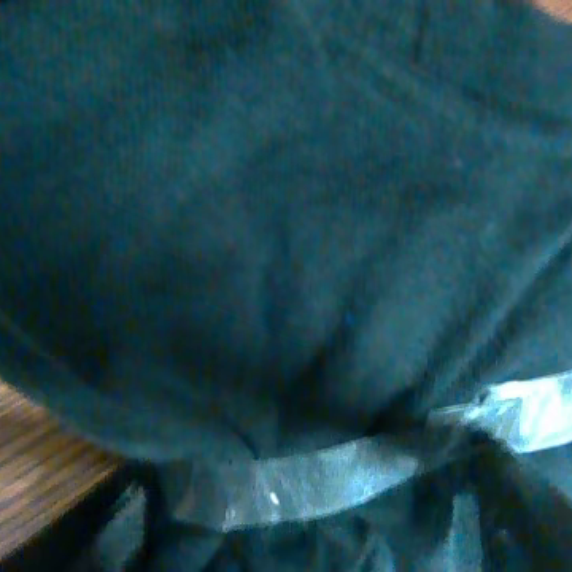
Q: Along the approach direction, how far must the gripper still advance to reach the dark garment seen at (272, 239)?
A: 0.5 inches
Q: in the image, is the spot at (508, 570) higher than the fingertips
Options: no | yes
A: no
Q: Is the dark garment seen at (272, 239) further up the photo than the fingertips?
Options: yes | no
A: yes
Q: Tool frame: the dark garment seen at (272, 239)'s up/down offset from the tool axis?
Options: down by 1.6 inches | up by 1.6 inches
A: up by 1.6 inches
